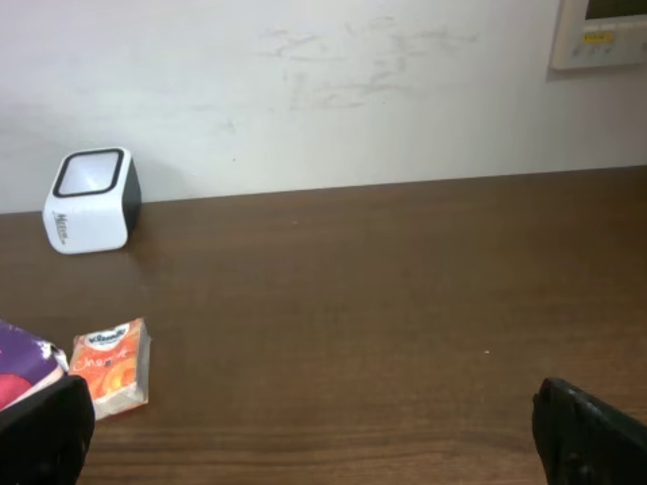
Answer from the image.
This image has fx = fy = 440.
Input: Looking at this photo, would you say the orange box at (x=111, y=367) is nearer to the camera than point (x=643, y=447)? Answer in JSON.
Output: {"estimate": false}
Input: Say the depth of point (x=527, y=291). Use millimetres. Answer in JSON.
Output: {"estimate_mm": 401}
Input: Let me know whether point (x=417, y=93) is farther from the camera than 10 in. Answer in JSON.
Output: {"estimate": true}
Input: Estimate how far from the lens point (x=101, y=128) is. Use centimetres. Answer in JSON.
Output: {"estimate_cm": 57.3}
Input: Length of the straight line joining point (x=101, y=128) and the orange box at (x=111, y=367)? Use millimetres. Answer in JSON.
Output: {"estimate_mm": 389}
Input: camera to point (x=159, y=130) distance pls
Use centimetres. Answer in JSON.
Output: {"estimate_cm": 57.9}
